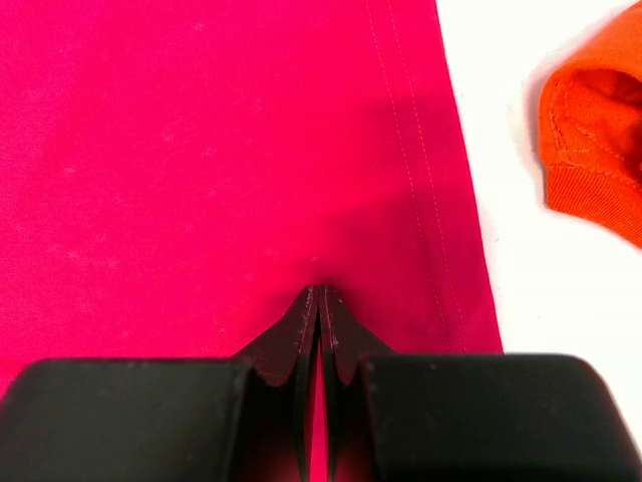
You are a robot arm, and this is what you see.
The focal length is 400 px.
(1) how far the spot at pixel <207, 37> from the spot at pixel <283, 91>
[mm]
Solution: approx. 31 mm
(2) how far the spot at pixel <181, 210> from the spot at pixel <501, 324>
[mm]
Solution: approx. 131 mm
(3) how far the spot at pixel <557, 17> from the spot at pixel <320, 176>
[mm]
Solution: approx. 99 mm
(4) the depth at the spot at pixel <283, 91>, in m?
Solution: approx. 0.138 m
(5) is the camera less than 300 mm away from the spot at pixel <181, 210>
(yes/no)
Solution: yes
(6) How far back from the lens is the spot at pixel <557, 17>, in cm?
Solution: approx. 13.7 cm
